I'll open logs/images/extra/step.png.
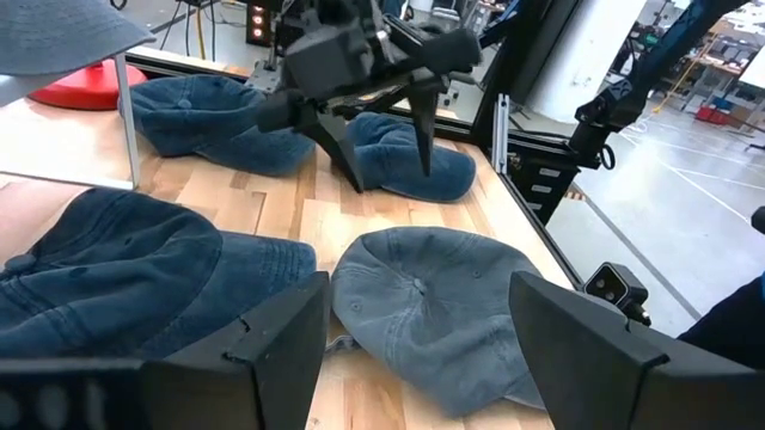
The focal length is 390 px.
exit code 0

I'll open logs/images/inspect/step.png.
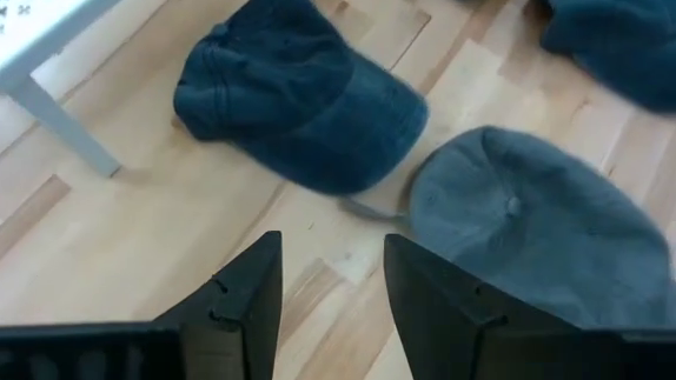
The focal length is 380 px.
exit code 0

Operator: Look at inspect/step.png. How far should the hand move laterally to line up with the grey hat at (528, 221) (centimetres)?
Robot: right 18 centimeters
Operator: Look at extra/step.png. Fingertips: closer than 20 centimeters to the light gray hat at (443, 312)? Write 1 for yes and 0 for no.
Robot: 0
